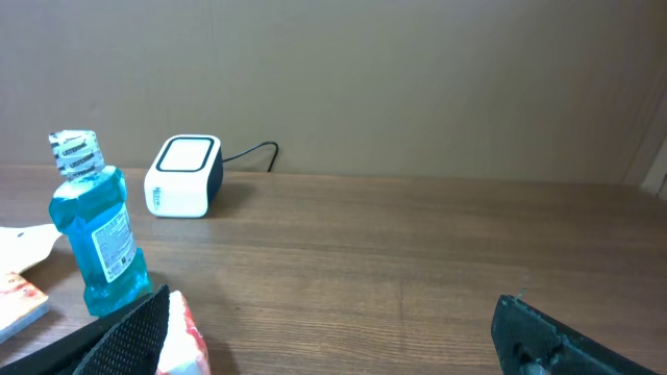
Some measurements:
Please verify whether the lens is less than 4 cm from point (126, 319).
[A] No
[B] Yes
[A]
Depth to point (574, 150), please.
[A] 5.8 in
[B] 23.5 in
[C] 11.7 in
[B]
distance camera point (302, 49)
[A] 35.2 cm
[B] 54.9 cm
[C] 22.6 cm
[B]
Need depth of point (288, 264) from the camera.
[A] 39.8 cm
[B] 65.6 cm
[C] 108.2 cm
[A]
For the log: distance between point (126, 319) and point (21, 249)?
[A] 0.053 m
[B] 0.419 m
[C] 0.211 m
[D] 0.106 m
[B]
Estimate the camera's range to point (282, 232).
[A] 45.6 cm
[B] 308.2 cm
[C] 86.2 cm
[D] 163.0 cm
[A]
